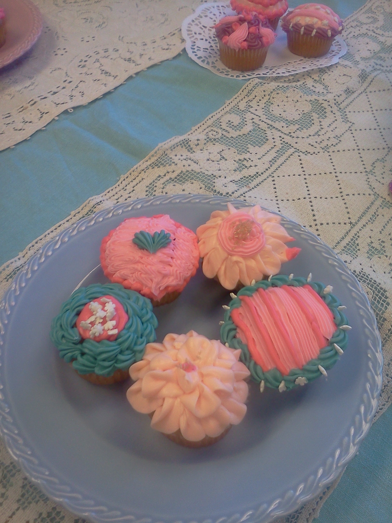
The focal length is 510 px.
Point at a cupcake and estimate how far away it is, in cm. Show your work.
Location: (286, 330)
Opposite edges: (221, 323), (347, 336)
Size in pixels = √((347 - 221)² + (336 - 323)²) = 127 px
Actual size ≈ 7.7 cm
Distance = focal length · actual size / size in pixels = 510 · 7.7 / 127 = 30.9 cm
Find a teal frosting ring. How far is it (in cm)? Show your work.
Location: (312, 364)
Opposite edges: (220, 327), (346, 344)
Size in pixels = √((346 - 220)² + (344 - 327)²) = 127 px
Actual size ≈ 7.7 cm
Distance = focal length · actual size / size in pixels = 510 · 7.7 / 127 = 30.9 cm
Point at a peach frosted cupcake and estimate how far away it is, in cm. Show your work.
Location: (190, 388)
Opposite edges: (133, 365), (245, 411)
Size in pixels = √((245 - 133)² + (411 - 365)²) = 121 px
Actual size ≈ 6.9 cm
Distance = focal length · actual size / size in pixels = 510 · 6.9 / 121 = 29.1 cm
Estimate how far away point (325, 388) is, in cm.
30.7
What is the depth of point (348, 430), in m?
0.287
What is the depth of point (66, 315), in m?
0.309
